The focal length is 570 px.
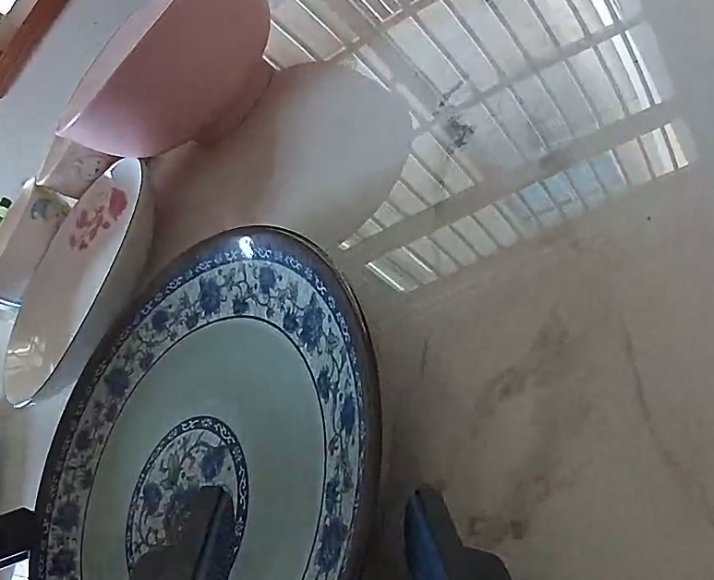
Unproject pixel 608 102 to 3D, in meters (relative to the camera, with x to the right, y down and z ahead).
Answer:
(0.068, -0.052, 0.139)

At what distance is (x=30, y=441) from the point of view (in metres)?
0.297

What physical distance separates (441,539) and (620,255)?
0.073 m

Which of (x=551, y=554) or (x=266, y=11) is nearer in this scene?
(x=551, y=554)

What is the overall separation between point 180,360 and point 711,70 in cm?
19.3

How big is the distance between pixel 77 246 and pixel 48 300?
0.042m

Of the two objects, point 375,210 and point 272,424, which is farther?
point 375,210

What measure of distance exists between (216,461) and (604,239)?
12.6 centimetres

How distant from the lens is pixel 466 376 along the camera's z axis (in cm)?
12.9

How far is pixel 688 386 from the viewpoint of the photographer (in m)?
0.095

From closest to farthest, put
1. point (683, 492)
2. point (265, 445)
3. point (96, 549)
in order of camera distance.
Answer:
point (683, 492) < point (265, 445) < point (96, 549)

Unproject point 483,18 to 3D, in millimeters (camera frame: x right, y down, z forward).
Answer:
(49, -104, 195)

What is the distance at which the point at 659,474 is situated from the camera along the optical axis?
0.091m

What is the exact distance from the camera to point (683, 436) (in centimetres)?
9.1

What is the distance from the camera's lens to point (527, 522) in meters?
0.103

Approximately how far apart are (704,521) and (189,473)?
5.81 inches

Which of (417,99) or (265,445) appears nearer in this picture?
(265,445)

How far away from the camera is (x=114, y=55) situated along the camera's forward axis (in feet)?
1.004

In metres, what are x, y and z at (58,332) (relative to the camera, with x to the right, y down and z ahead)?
(-0.191, 0.023, 0.330)

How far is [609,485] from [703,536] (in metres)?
0.022

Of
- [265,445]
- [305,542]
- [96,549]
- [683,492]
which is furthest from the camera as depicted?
[96,549]

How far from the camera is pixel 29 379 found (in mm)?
301

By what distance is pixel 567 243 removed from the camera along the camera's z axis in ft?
0.422
